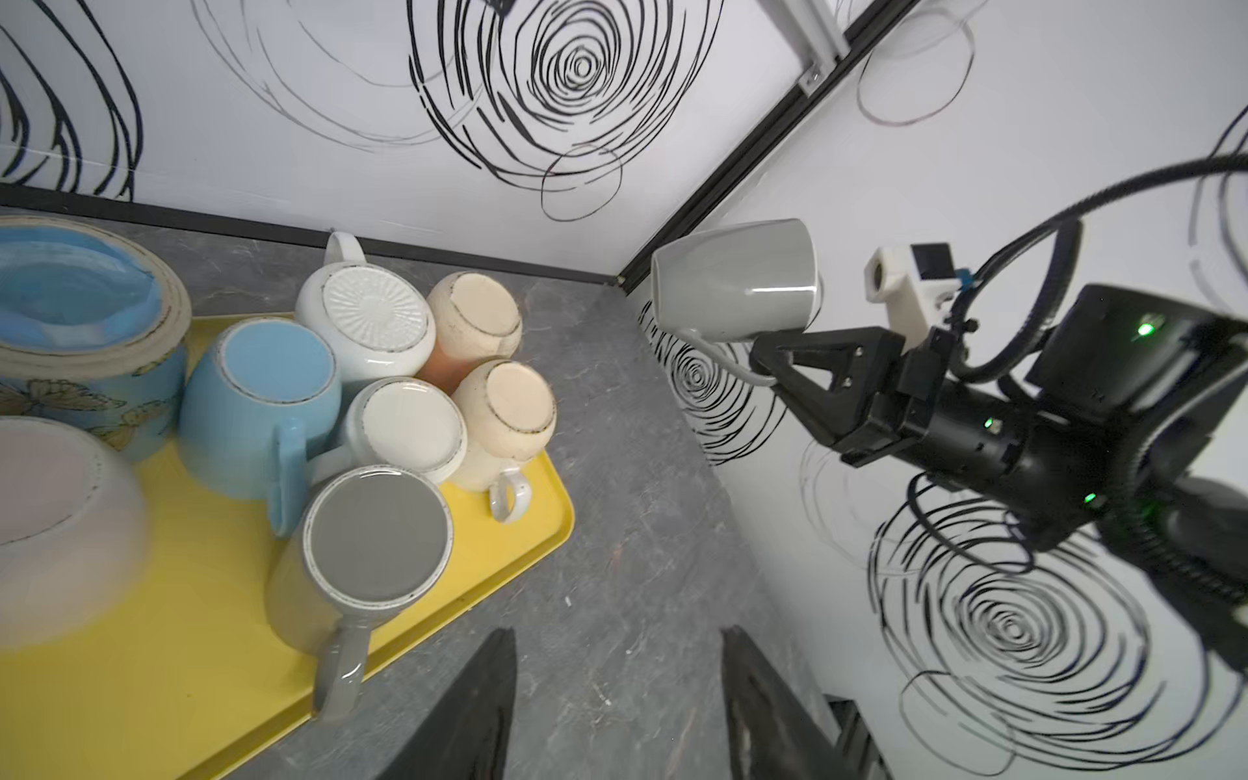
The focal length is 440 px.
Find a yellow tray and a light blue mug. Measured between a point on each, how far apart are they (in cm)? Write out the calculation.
Yellow tray: pixel (162, 694), depth ≈ 23.5 cm
Light blue mug: pixel (262, 399), depth ≈ 24.0 cm
Difference in the image plane ≈ 15.8 cm
Depth difference = 24.0 - 23.5 = 0.5 cm
Distance = sqrt(difference in the image plane^2 + depth difference^2) = sqrt(15.8^2 + 0.5^2) = 15.8 cm
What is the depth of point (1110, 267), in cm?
44.6
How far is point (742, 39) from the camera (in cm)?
49.7
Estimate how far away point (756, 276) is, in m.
0.29
